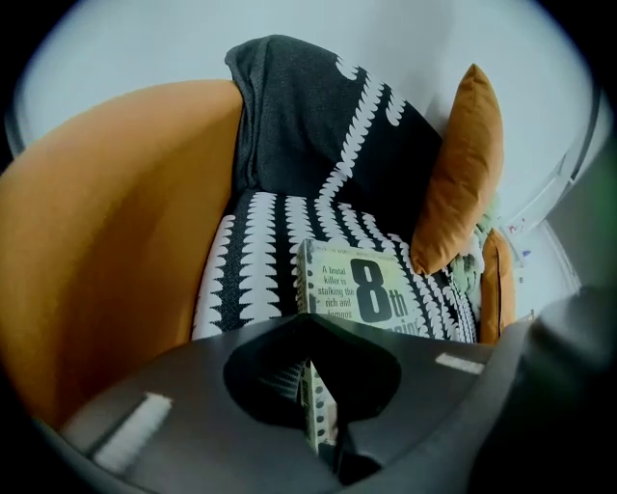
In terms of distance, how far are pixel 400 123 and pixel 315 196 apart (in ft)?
0.828

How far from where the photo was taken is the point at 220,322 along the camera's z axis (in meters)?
0.128

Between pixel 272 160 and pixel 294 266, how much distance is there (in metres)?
0.192

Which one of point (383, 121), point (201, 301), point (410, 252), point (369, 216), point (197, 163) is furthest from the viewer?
point (369, 216)

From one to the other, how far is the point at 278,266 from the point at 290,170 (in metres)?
0.187

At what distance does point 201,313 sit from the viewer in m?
0.129

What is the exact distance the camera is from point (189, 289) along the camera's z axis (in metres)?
0.123

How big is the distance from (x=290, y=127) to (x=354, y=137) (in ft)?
0.403

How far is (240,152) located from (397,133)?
315 millimetres

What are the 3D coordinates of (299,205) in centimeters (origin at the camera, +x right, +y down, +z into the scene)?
(-1.7, -7.8, 28.5)

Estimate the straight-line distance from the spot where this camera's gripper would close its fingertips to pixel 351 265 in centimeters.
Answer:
8.4

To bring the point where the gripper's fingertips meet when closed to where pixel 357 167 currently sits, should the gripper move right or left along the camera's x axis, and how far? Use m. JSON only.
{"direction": "right", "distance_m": 0.096}

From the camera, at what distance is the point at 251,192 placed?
257 mm

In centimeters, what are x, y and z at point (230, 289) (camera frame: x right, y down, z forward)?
(-8.9, 5.4, 15.2)

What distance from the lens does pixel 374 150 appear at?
25.7 cm

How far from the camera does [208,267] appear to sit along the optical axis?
16.0 cm

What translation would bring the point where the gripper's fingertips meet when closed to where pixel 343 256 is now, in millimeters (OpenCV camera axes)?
(37, -38, 69)

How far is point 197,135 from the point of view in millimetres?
85

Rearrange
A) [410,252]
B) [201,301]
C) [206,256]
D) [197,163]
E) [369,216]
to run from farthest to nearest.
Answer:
[369,216] → [410,252] → [206,256] → [201,301] → [197,163]

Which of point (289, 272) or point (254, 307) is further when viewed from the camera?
point (289, 272)

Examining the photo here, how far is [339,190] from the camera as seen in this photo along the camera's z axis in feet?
1.087

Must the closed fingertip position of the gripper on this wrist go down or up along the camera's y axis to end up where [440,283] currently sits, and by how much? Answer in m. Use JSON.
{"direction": "down", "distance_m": 0.053}

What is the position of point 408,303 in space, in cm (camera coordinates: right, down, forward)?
(14.2, 8.5, 17.3)

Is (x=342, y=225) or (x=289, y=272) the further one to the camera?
(x=342, y=225)

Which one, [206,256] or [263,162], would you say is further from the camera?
[263,162]

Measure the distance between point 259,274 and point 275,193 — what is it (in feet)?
0.592

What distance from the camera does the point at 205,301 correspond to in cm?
13.7
